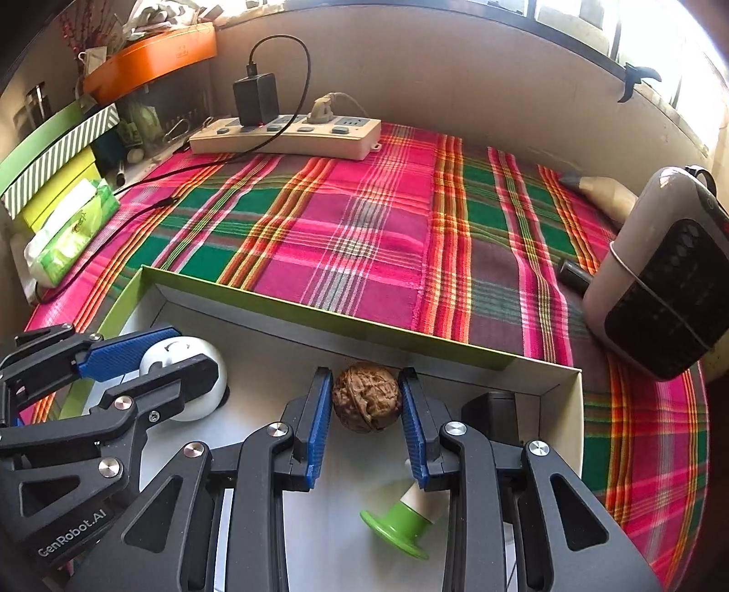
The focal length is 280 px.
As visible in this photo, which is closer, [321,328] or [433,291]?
[321,328]

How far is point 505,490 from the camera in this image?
64mm

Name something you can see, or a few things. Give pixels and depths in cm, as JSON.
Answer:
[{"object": "brown walnut", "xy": [367, 396], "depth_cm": 10.3}, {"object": "white egg-shaped toy", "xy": [200, 408], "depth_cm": 11.0}]

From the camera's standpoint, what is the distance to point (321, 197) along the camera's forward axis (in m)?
0.22

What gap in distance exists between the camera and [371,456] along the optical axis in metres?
0.11

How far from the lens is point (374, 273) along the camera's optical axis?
0.565 ft

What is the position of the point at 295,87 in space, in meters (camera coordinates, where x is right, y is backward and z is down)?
(-0.110, -0.349, -0.359)

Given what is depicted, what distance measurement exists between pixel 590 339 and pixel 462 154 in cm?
25.5

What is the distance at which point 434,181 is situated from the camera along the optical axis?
0.793ft

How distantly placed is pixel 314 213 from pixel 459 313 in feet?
0.42

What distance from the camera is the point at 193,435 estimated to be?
111 mm

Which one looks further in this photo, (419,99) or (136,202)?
(419,99)

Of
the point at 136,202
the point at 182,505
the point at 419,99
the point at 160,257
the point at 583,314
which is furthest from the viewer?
the point at 419,99

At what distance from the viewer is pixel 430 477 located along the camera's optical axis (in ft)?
0.21

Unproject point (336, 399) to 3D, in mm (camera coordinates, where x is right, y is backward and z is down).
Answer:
(-10, -110, 38)

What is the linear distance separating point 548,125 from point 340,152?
30.7 centimetres

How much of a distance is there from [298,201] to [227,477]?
0.662 ft

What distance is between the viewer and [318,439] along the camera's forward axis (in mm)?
82
